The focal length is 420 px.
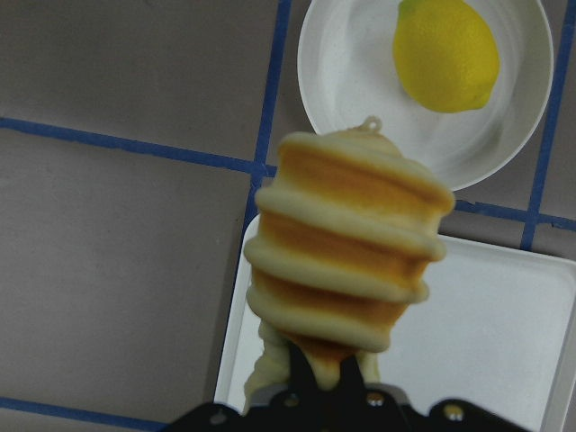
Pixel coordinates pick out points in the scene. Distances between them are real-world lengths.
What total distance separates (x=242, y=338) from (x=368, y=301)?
24.5 centimetres

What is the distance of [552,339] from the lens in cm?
37.1

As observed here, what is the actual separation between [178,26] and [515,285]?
359 millimetres

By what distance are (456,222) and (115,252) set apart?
0.960 ft

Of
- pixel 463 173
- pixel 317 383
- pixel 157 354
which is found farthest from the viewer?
pixel 157 354

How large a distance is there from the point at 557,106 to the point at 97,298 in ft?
1.391

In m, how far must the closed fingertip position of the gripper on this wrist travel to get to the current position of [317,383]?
0.026

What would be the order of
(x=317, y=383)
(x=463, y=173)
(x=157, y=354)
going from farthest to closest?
(x=157, y=354)
(x=463, y=173)
(x=317, y=383)

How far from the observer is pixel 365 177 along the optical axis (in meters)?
0.140

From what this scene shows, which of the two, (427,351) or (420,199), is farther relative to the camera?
(427,351)

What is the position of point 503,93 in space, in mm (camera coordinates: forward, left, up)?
(343, -175, 101)

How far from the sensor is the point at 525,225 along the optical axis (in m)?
0.362

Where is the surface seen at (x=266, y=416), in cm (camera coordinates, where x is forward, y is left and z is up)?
(11.0, 0.6, -5.3)

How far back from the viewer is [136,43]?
0.339 m

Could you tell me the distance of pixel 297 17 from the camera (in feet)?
1.115

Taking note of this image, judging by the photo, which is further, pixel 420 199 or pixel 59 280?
pixel 59 280

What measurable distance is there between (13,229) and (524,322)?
449 millimetres

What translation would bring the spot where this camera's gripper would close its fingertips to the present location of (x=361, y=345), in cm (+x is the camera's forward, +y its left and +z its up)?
(-1.8, -1.2, 1.4)

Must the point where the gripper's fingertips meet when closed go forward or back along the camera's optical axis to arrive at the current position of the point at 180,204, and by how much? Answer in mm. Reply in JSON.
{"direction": "forward", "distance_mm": 193}

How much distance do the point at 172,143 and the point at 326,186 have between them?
240 millimetres

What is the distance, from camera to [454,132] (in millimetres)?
348

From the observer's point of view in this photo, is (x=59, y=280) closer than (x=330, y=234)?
No

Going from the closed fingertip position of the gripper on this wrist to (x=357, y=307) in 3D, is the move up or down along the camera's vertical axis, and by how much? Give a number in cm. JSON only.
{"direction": "up", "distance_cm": 2.7}

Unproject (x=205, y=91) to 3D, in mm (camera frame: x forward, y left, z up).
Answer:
(344, 69, 102)

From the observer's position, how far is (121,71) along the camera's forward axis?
341mm

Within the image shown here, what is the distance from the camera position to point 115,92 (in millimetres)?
342

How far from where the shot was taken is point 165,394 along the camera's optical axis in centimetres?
37.0
